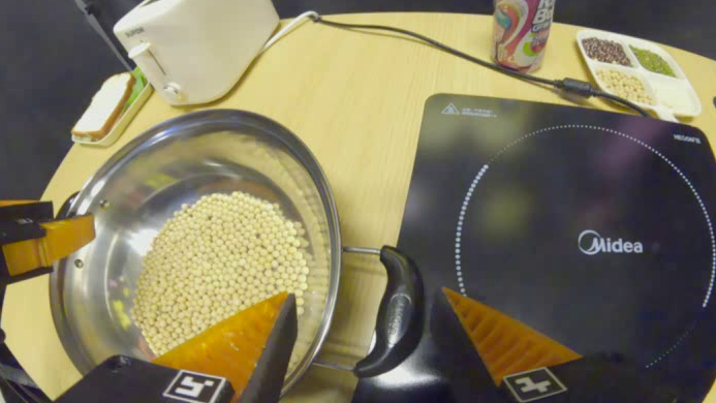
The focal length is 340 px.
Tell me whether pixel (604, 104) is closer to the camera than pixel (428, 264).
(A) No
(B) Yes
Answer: (A)
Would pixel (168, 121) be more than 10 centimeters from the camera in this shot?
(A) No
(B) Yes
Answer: (B)
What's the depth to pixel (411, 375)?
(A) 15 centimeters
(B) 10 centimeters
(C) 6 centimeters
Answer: (A)
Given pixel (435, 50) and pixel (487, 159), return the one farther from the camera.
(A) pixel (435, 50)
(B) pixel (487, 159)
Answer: (A)
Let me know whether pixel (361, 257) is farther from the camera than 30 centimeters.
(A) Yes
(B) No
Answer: (B)
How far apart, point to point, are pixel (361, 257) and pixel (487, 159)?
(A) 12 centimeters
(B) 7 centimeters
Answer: (A)
